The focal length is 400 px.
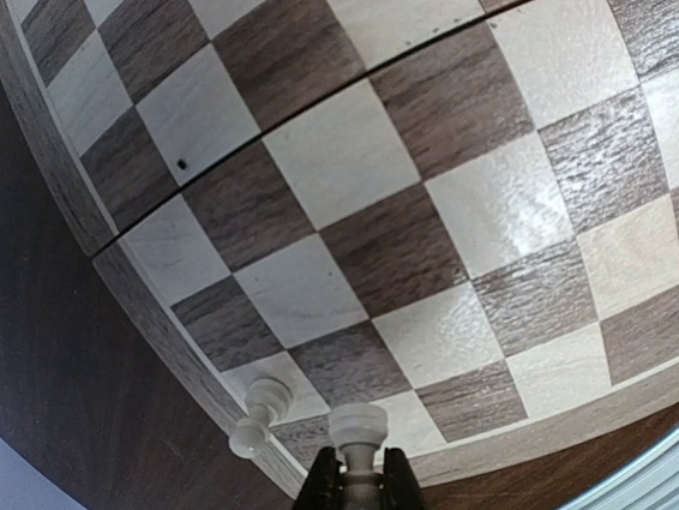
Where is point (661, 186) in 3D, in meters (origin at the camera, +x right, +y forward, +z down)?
(0.084, 0.081, -0.018)

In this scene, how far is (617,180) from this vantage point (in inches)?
3.30

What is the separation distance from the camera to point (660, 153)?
0.256 feet

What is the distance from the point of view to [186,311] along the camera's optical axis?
12.8 centimetres

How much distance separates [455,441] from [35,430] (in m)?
0.352

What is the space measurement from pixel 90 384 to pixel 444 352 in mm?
210

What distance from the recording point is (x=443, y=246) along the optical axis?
0.101 meters

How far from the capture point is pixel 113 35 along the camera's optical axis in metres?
0.094

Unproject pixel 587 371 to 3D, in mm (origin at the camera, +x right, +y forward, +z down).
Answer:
(78, 108, 37)

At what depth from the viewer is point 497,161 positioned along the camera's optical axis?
8.9 centimetres

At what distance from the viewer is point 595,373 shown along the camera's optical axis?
0.353 feet

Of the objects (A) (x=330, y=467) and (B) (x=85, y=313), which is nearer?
(A) (x=330, y=467)

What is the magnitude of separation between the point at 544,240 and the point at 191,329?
0.371ft

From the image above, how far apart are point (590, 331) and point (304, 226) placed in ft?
0.292

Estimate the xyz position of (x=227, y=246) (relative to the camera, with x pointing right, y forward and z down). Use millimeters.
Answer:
(-32, 114, -2)

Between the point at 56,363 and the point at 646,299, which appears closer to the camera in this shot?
the point at 646,299

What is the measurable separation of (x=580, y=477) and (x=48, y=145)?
27.6 centimetres

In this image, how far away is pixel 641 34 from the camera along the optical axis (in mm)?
68

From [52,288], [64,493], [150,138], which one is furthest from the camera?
[64,493]

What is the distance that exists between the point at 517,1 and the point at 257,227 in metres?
0.088

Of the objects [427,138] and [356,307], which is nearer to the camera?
[427,138]

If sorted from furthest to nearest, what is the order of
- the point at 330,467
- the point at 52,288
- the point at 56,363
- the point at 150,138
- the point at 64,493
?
the point at 64,493 → the point at 56,363 → the point at 52,288 → the point at 150,138 → the point at 330,467

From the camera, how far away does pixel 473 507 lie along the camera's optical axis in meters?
0.182
